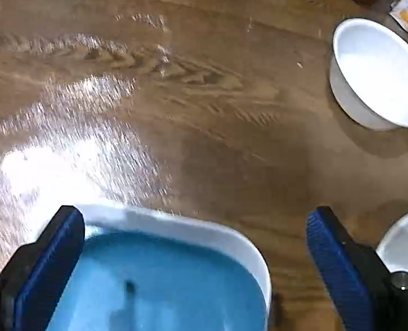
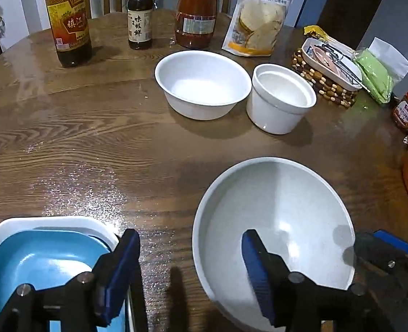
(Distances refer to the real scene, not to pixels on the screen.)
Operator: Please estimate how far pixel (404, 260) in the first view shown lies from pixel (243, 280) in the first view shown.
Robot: 0.136 metres.
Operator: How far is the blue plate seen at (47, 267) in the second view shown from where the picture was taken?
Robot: 0.141 metres.
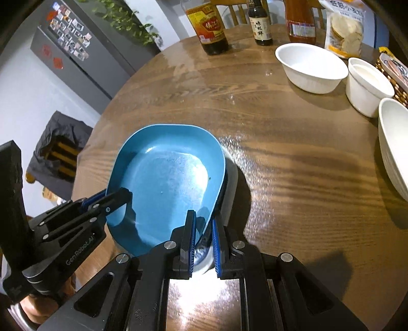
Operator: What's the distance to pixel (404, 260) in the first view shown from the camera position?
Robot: 0.228 metres.
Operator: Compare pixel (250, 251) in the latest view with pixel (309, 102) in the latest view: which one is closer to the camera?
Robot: Pixel (250, 251) in the latest view.
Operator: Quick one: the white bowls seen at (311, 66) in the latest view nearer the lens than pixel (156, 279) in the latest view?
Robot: No.
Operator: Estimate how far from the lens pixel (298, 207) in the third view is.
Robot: 0.132 metres.
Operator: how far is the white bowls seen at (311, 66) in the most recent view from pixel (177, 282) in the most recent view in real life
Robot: 0.375 metres.
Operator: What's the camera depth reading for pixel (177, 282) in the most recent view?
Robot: 0.145 metres.
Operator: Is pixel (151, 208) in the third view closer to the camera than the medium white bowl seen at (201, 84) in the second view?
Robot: Yes.
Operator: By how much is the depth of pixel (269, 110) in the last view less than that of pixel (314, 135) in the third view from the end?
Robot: 0.095 metres.
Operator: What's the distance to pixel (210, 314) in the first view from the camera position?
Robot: 0.201 metres.
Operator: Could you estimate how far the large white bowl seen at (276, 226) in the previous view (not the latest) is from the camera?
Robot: 0.203 metres.
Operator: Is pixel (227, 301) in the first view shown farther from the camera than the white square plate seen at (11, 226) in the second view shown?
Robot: Yes.
